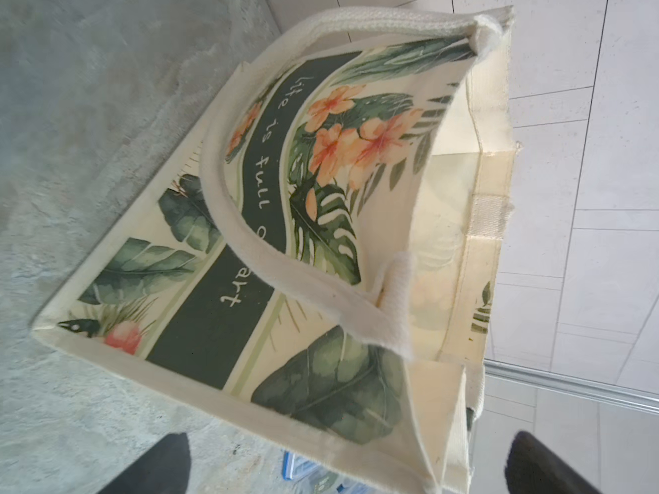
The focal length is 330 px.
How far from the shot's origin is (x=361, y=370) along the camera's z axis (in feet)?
0.482

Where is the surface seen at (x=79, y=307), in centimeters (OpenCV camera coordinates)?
(-16.8, 3.8, 23.9)

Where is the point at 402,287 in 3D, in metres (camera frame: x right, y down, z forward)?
(0.024, 0.012, 0.108)

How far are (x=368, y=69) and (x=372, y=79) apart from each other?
0.67 inches

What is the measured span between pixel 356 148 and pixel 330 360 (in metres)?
0.094

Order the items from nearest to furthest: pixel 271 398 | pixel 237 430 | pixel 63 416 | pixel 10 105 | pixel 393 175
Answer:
pixel 393 175
pixel 271 398
pixel 10 105
pixel 63 416
pixel 237 430

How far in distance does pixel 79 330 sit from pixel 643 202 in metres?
0.603

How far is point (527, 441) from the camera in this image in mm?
80

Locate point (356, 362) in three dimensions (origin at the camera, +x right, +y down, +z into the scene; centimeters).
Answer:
(1.2, 4.9, 15.0)

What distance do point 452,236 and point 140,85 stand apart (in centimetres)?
27.9

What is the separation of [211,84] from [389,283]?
0.966 feet

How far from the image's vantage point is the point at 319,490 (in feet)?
1.697

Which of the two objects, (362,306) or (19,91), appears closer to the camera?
(362,306)

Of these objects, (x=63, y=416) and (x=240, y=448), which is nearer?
(x=63, y=416)

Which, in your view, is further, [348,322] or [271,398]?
[271,398]

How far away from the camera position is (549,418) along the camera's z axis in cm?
80.7

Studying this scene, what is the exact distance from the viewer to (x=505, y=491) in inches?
30.83

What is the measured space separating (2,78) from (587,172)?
55.5 cm

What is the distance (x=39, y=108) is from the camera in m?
0.226

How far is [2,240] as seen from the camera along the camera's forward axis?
0.703ft

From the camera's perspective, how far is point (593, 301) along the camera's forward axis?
1.898 ft

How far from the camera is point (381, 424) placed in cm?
13.2

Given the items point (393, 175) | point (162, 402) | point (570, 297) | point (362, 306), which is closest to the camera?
point (362, 306)
